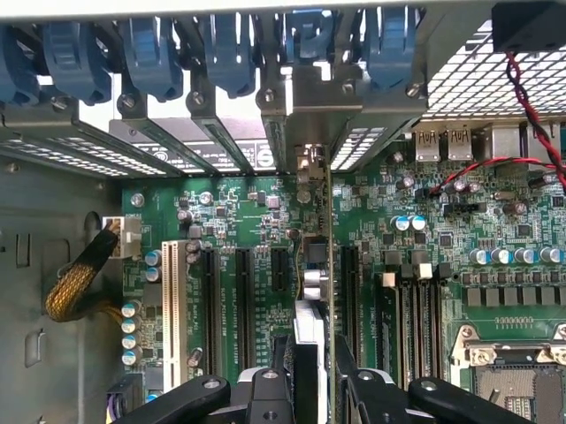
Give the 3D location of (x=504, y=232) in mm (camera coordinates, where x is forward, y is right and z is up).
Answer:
(204, 131, -10)

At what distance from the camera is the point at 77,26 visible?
0.085 m

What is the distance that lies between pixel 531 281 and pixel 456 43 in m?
0.171

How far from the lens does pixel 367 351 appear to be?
0.204 m

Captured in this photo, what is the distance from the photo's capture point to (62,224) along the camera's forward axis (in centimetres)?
17.0

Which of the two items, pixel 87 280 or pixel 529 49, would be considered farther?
pixel 87 280

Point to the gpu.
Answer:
(317, 266)

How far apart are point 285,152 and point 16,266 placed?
12.0cm

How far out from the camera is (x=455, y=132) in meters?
0.190

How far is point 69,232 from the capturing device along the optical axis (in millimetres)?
175

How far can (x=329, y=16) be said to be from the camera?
0.084 meters

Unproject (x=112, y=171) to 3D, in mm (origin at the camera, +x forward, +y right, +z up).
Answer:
(184, -90, 24)

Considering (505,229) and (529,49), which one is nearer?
(529,49)

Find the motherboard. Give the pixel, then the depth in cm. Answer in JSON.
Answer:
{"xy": [248, 222], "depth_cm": 21.0}

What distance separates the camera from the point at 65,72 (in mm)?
88

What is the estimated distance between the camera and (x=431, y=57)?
9.7cm

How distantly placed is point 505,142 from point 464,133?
2.0 cm

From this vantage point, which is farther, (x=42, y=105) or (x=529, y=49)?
(x=42, y=105)

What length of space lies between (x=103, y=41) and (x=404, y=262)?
181 millimetres
